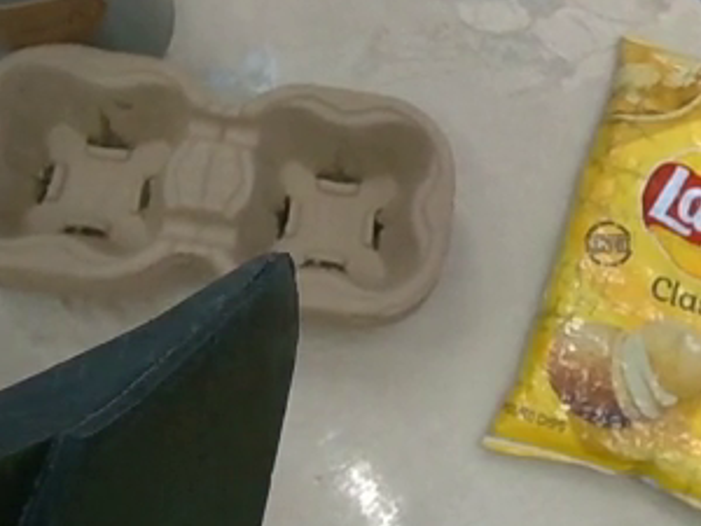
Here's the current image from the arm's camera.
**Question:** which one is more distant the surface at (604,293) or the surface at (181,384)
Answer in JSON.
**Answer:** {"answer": "surface at (604,293)"}

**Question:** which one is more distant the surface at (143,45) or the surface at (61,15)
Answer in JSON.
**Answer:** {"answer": "surface at (143,45)"}

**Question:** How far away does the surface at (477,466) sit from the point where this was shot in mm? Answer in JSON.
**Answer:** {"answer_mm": 450}

